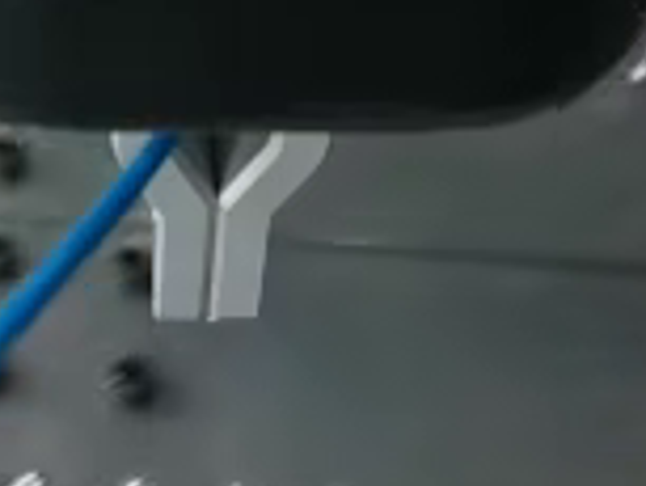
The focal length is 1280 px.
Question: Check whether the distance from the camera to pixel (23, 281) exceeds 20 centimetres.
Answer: yes

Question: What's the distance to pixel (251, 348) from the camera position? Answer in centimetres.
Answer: Roughly 27.2 centimetres from the viewpoint.

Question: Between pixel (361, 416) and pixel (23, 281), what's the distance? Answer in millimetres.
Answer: Somewhere around 76 millimetres.

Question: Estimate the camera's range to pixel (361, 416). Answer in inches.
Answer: Roughly 10.5 inches from the viewpoint.

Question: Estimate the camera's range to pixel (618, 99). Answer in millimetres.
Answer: Roughly 358 millimetres from the viewpoint.

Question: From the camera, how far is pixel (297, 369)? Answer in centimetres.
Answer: It's 27.2 centimetres away.

